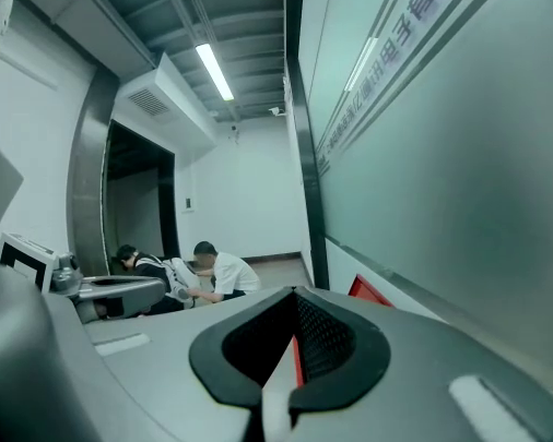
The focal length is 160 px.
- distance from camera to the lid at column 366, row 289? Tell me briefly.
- Maybe 1.7 feet.
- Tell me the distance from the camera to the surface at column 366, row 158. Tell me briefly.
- I'd estimate 1.4 feet.
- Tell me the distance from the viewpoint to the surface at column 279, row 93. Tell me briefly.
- Looks like 8.9 feet.
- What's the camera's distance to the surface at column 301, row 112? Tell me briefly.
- 3.9 feet or so.
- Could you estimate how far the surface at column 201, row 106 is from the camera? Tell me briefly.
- I'd say 9.2 feet.
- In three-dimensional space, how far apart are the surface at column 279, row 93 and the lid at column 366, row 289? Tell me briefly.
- That's roughly 11.6 feet.
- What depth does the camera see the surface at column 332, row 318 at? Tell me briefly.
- I'd say 0.2 feet.
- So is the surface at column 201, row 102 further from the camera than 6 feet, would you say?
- yep
